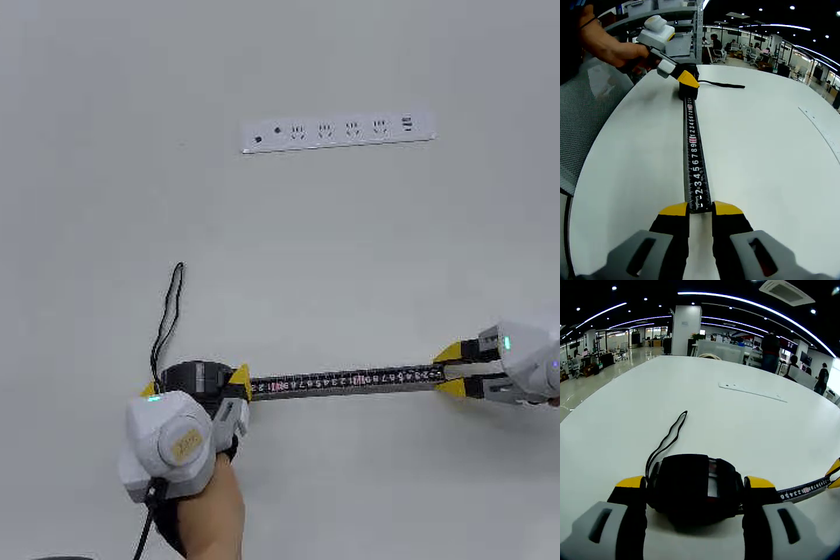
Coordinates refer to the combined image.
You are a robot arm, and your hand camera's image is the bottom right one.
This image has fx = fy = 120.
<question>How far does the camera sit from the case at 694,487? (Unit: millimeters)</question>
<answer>about 69 millimeters</answer>
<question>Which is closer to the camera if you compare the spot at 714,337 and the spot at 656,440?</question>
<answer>the spot at 656,440</answer>
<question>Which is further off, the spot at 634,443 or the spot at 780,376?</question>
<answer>the spot at 780,376</answer>
